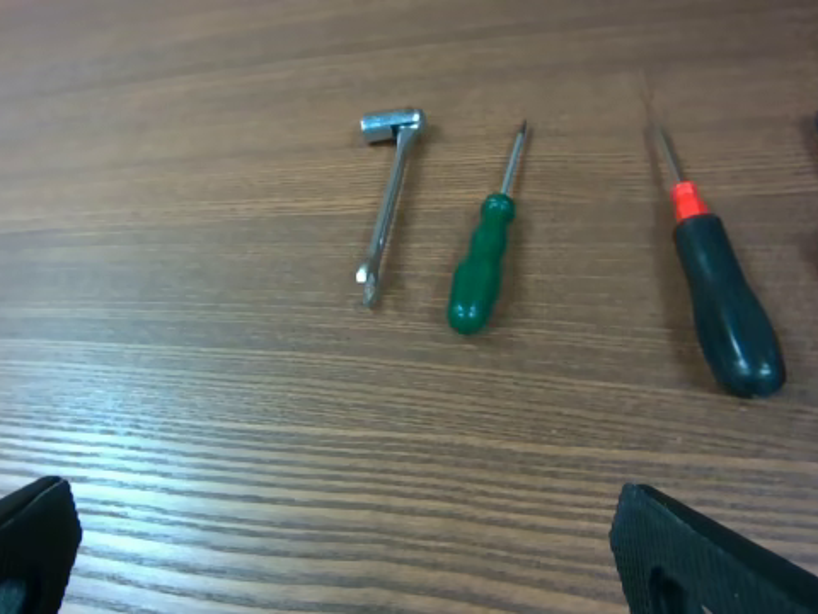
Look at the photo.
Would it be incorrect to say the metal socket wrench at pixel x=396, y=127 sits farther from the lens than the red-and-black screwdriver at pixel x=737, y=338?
no

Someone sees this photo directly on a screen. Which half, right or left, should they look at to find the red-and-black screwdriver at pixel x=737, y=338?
right

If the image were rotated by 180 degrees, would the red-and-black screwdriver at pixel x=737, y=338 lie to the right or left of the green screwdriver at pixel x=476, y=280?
left

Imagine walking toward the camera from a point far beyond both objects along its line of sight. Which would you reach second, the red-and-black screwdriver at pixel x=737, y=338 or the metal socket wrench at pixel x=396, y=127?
the red-and-black screwdriver

